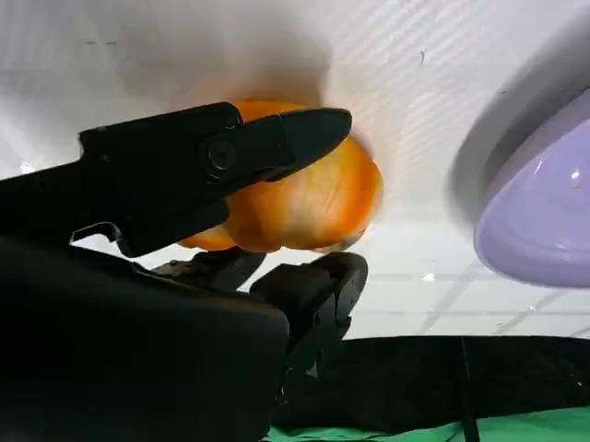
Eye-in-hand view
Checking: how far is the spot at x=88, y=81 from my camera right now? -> 0.140 m.
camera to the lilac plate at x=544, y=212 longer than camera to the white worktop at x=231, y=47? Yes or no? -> Yes.
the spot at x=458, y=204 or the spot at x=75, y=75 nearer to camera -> The spot at x=75, y=75.
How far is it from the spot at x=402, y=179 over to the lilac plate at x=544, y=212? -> 0.080 m.
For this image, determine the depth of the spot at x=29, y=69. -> 0.137 m.
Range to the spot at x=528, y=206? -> 0.187 m.
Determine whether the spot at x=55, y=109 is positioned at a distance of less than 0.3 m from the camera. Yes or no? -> Yes.
